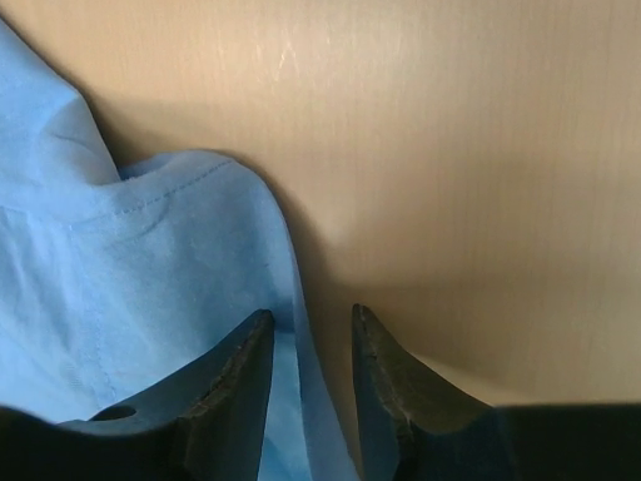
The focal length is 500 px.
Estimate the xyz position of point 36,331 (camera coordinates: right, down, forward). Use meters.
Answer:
(-0.101, 0.032, 0.176)

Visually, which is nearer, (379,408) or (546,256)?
(379,408)

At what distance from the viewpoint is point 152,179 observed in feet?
0.462

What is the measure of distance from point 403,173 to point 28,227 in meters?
0.125

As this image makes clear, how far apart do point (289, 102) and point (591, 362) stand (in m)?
0.105

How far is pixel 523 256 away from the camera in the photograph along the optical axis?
0.402 feet

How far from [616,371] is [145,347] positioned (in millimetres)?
132

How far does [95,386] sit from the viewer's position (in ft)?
0.576

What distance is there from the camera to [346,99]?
128mm

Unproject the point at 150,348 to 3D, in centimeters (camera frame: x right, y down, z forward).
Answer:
(-5.2, 3.3, 15.1)

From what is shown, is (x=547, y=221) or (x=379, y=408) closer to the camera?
(x=379, y=408)

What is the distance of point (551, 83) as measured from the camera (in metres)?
0.107

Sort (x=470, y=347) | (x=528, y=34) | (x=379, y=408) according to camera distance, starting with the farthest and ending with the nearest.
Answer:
(x=470, y=347) → (x=528, y=34) → (x=379, y=408)

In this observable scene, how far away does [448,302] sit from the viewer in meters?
0.136

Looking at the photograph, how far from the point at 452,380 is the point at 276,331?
0.055 metres

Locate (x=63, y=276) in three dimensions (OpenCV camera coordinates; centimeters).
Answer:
(-8.6, 1.2, 16.6)

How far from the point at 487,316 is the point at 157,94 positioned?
117mm

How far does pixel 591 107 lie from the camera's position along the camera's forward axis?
10.6cm

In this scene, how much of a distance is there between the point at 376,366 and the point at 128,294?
0.281 feet

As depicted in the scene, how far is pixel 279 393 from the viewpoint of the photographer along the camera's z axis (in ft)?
0.518

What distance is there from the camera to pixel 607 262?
115 millimetres

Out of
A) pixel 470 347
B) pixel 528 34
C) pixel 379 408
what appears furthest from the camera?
pixel 470 347

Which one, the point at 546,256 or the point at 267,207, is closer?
the point at 546,256
